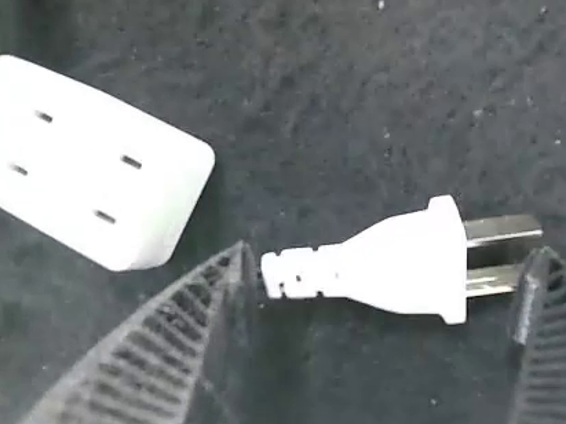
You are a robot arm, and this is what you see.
Estimate the camera's range to the loose two-prong plug at column 422, row 258. [centimeters] Answer in a sentence.
Answer: The distance between the lens and the loose two-prong plug at column 422, row 258 is 11.7cm.
If you measured straight from the loose two-prong plug at column 422, row 258 to the outlet socket at column 84, row 178 with a ruler, what would you get? [centimeters] Answer in a sentence.
Answer: The segment joining the loose two-prong plug at column 422, row 258 and the outlet socket at column 84, row 178 has a length of 6.7cm.
I'm checking: the outlet socket at column 84, row 178 further than 30cm from the camera?
Answer: no
How long would a straight line from the surface at column 114, row 214 to the surface at column 548, row 382 be? [centimeters] Answer in a sentence.
Answer: The vector from the surface at column 114, row 214 to the surface at column 548, row 382 has a length of 8.1cm.
i need the depth for the surface at column 265, row 136
[centimeters] Answer in a sentence.
Answer: The camera is separated from the surface at column 265, row 136 by 13.6cm.
What is the direct line distance between the surface at column 439, row 102 and the surface at column 411, row 410? [centimeters] Answer in a sentence.
Answer: The segment joining the surface at column 439, row 102 and the surface at column 411, row 410 has a length of 6.3cm.
